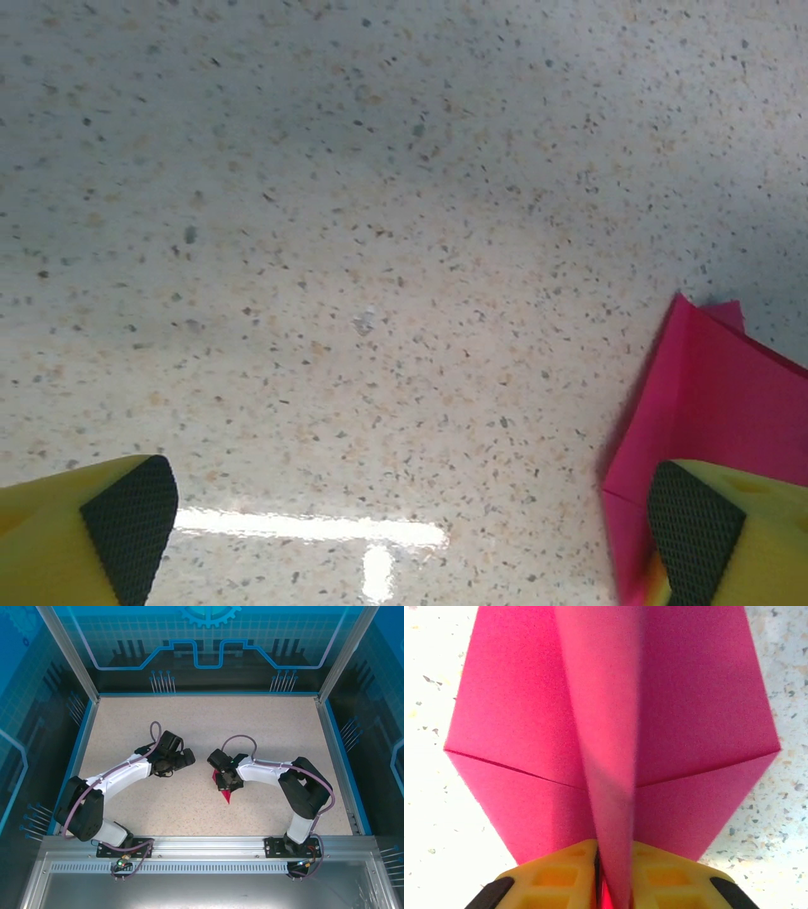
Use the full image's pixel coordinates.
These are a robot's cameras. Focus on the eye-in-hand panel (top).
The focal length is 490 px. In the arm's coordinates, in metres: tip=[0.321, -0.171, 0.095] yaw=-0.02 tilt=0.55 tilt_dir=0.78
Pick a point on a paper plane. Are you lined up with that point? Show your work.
Paper plane: pixel (720, 404)
Going straight down, the gripper lands at: (317, 381)
Offset right in the image: about 0.175 m
Offset up in the image: about -0.022 m
Image right, in the arm's axes = (cos(yaw), sin(yaw)) = (cos(-0.02), sin(-0.02)) = (1.000, -0.020)
Image up, in the arm's axes = (-sin(yaw), cos(yaw)) = (0.020, 1.000)
Move = offset right * image right + offset up * image up = 0.175 * (1.000, -0.020) + (-0.022) * (0.020, 1.000) = (0.175, -0.025) m
Goal = tip + move = (0.321, -0.171) + (0.175, -0.025) = (0.496, -0.196) m
Length of the move = sqrt(0.175^2 + (-0.025)^2) = 0.177 m
Lined up (within 0.02 m)? 0.177 >= 0.02, so no
